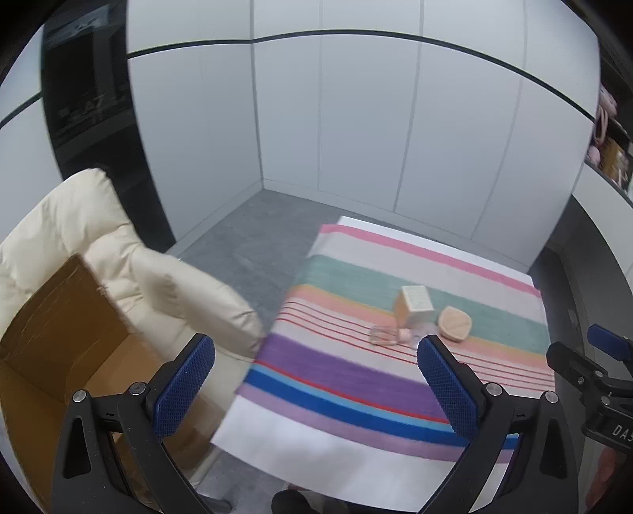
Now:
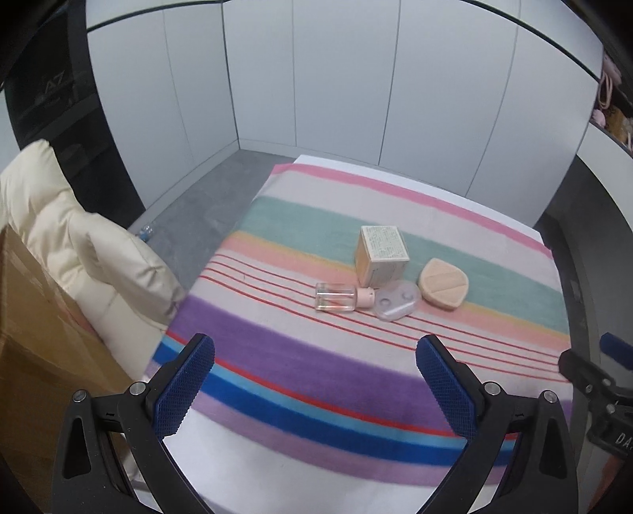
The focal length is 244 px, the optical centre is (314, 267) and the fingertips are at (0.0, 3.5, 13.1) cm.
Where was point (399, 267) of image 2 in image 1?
[426, 314]
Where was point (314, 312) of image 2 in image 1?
[370, 346]
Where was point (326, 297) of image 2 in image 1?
[378, 335]
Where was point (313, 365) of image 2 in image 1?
[373, 381]
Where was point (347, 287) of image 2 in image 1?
[392, 328]
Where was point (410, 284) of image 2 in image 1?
[432, 324]
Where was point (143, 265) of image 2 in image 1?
[239, 309]
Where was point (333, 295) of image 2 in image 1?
[383, 333]
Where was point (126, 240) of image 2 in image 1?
[220, 287]
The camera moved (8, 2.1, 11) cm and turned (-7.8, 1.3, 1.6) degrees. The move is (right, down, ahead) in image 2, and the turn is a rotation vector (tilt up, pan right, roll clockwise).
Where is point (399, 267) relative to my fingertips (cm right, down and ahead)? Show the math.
In image 1: (426, 314)
Lens distortion: too large to triangulate
Depth ≈ 24.1 cm
Right of the camera ≈ 8.8 cm
Down from the camera ≈ 0.0 cm
From the fingertips = (right, down, depth) - fingertips = (8.8, 0.0, 24.1) - (0.0, 3.5, 13.1) = (8.8, -3.5, 11.0) cm
Between the fingers? no
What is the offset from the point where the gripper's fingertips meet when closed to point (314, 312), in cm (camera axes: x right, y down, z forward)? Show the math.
In image 1: (370, 346)
Lens distortion: too large to triangulate
Depth ≈ 25.5 cm
Right of the camera = (x - centre x) * depth / focal length = (314 - 314) * 25.5 / 244 = 0.0 cm
Down from the camera = (y - centre y) * depth / focal length = (312 - 267) * 25.5 / 244 = 4.7 cm
From the fingertips = (right, down, depth) - fingertips = (0.0, 4.7, 25.5) - (0.0, 3.5, 13.1) = (0.0, 1.2, 12.4) cm
Between the fingers? no
